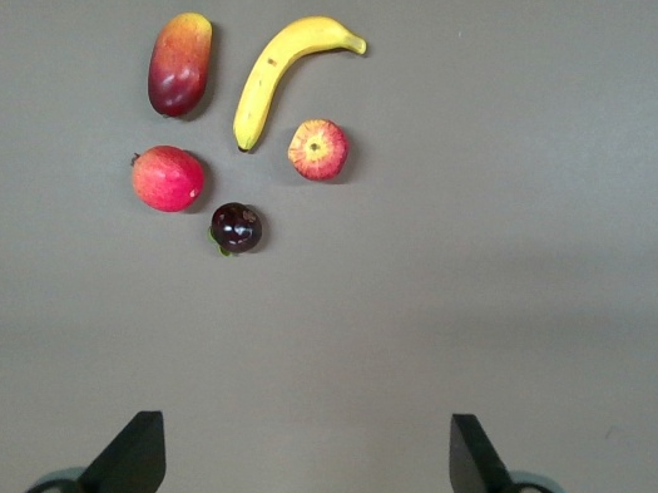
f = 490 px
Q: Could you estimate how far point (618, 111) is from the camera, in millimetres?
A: About 565 mm.
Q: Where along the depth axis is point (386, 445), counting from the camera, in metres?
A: Maybe 0.629 m.
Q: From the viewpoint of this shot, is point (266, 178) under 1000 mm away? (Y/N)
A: Y
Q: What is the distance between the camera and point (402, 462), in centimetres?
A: 62.9 cm.
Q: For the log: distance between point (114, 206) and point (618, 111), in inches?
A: roughly 24.8 in
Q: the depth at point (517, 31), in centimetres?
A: Around 56.7 cm.
